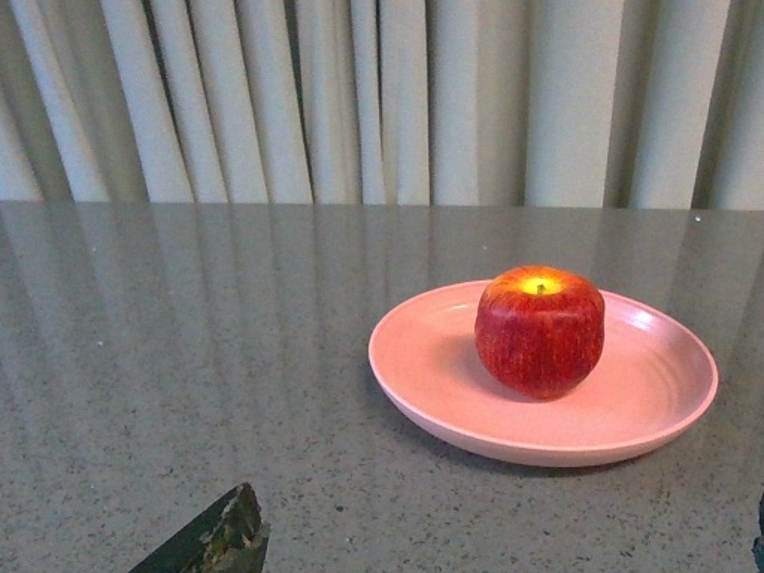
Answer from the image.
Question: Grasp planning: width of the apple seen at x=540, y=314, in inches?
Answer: About 2.7 inches, judging by the image.

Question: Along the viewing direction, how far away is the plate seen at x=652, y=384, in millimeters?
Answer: Close to 348 millimeters.

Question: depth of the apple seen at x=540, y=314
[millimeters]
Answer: Maybe 302 millimeters.

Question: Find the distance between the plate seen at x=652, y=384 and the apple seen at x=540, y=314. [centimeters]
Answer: Approximately 9.3 centimeters.

